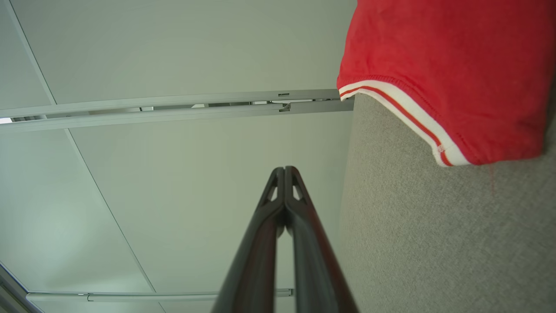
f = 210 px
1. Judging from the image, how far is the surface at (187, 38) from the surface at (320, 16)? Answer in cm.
36.3cm
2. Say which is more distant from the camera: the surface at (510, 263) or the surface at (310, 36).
the surface at (310, 36)
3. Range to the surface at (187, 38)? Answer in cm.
56.9cm
